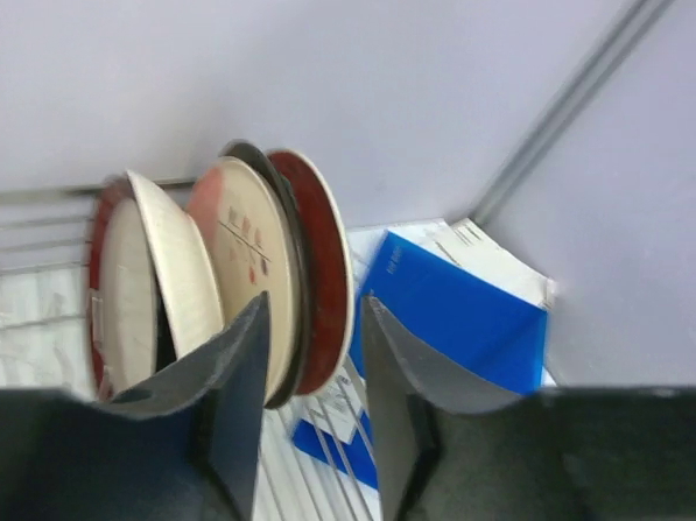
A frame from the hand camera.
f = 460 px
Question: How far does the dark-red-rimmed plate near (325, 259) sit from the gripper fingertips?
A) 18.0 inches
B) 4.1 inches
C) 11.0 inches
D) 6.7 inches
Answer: D

